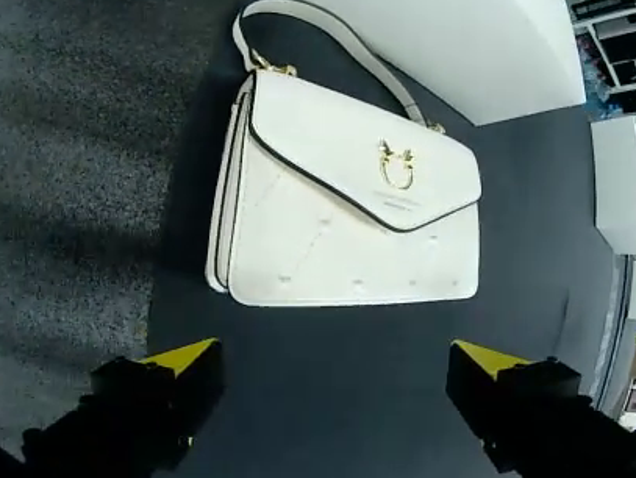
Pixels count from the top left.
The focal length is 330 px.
- the surface at (x=91, y=305)–the surface at (x=96, y=14) distance: 21 centimetres.
- the surface at (x=221, y=74) compared to the surface at (x=299, y=286), nearer: The surface at (x=299, y=286).
- the bag at pixel (x=350, y=213) depth estimate: 19 centimetres.
- the surface at (x=91, y=305) camera range: 18 centimetres.
- the surface at (x=594, y=158) z-depth: 65 centimetres.
- greater camera distance (the surface at (x=203, y=16), the surface at (x=252, y=280)): The surface at (x=203, y=16).
- straight-line distance the surface at (x=221, y=74) to the surface at (x=594, y=158): 93 centimetres.
